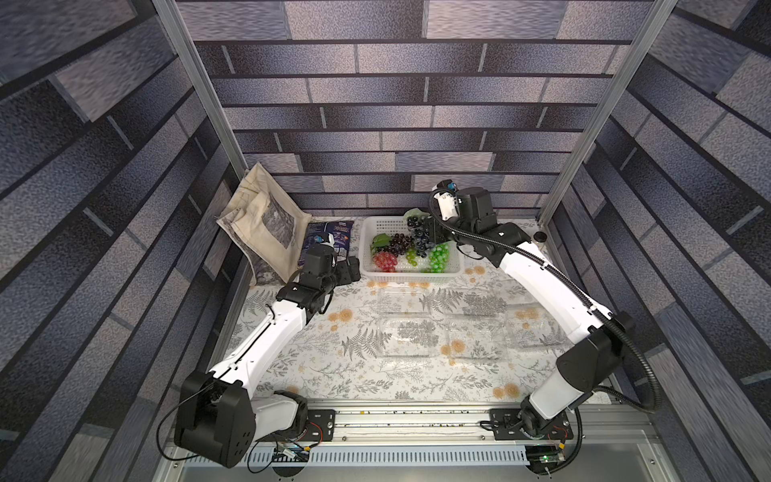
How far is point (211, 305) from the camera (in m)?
0.91
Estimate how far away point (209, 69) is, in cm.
82.7
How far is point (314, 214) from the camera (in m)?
1.26
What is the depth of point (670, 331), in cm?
70.0
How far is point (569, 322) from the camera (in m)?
0.47
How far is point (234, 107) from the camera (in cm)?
91.3
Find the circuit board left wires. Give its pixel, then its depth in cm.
(282, 451), 72.1 cm
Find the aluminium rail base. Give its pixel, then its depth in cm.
(444, 442), 74.3 cm
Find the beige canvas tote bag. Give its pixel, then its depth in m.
(268, 227), 0.960 m
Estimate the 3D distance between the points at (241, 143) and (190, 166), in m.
0.24
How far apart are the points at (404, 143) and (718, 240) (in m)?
0.83
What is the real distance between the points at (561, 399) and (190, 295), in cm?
93.8
